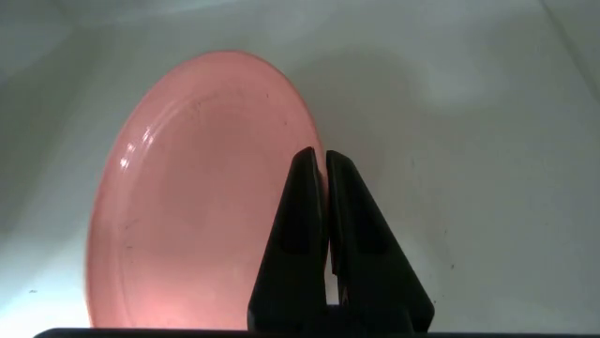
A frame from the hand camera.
Q: How far is pixel x=418, y=144 away from the small pink plate seen at x=187, y=207?
A: approximately 15.9 centimeters
Q: Guess how far the small pink plate seen at x=187, y=207 is from the lens.
A: approximately 17.8 centimeters
Q: Work out how far pixel x=522, y=171 is from the camera's viewpoint.
A: approximately 18.3 centimeters
Q: If I drew a straight line from pixel x=502, y=148 to pixel x=518, y=238, how long would it be?
A: approximately 6.4 centimeters
Q: What depth does the camera see pixel x=418, y=144 at?
A: approximately 21.5 centimeters
Q: Calculate the distance from pixel x=522, y=171 to pixel x=542, y=214.
A: approximately 3.0 centimeters
